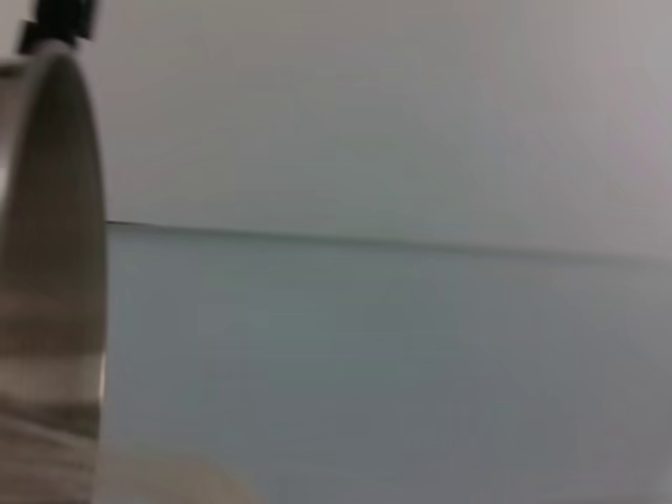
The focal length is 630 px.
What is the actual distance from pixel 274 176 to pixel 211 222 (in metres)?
0.10

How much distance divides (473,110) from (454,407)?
0.32m

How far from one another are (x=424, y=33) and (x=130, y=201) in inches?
14.58

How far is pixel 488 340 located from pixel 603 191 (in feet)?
0.77

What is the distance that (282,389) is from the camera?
65.9 centimetres

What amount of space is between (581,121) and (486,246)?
0.18 metres

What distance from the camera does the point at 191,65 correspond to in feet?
2.11

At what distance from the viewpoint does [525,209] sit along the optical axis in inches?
30.69

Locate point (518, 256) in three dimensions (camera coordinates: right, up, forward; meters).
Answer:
(0.225, -0.004, 0.820)

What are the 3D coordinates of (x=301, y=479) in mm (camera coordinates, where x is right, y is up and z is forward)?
(-39, -213, 603)

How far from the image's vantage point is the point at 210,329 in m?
0.70

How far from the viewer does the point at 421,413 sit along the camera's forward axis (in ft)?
2.17

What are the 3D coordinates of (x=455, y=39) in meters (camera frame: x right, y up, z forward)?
(0.115, 0.219, 0.655)

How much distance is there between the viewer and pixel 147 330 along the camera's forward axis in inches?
27.07

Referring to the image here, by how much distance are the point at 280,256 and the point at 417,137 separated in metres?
0.22

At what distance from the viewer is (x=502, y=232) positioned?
2.610ft

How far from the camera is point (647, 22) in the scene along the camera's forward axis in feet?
2.19

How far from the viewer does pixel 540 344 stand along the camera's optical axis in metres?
0.73
